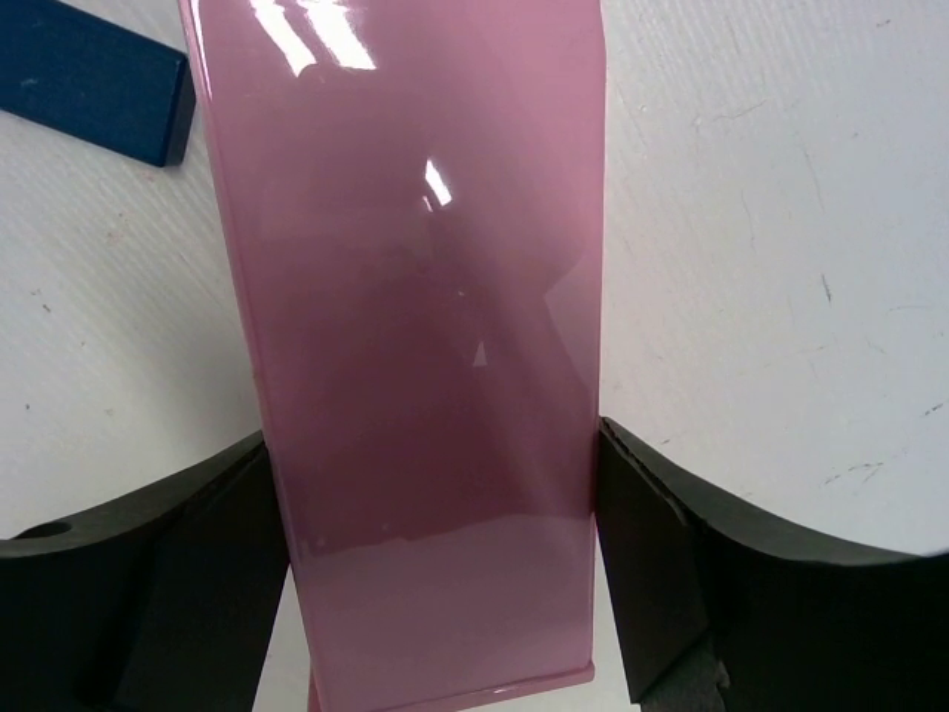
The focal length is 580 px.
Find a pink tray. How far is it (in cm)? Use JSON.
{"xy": [407, 147], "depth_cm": 10.5}
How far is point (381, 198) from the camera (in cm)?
10.7
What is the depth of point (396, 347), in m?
0.116
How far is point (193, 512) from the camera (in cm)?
8.8
